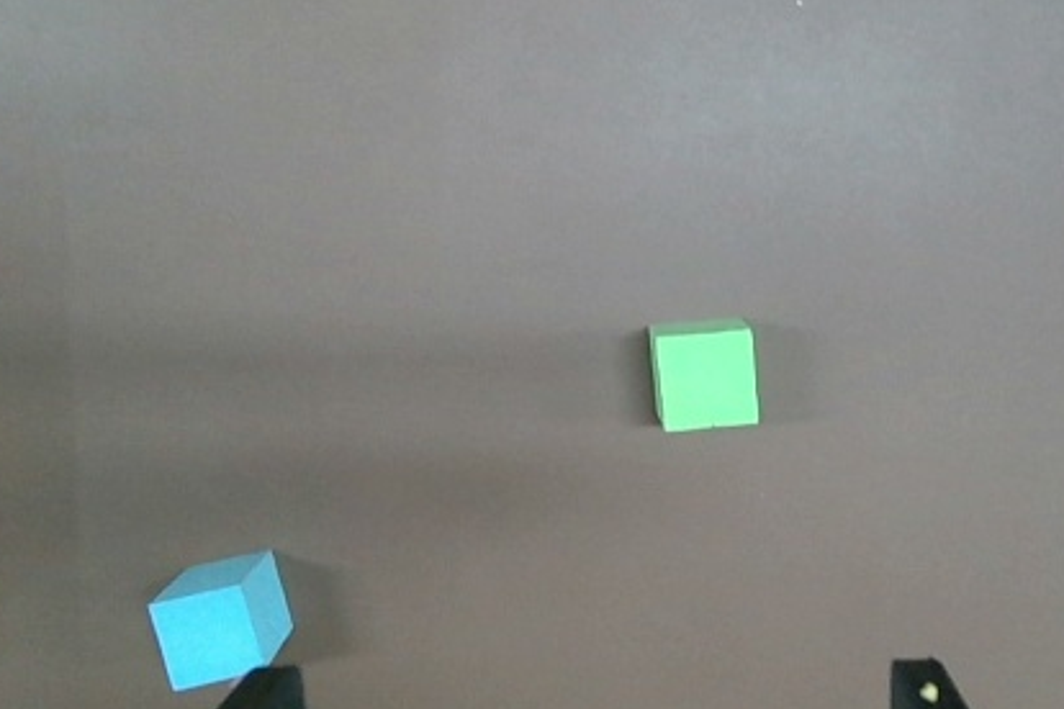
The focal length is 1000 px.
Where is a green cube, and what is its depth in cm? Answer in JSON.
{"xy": [702, 360], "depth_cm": 60.5}
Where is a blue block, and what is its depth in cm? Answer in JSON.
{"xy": [224, 622], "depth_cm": 60.9}
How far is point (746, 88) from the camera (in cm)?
64.2
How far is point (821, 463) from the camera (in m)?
0.68
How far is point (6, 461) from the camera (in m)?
0.65
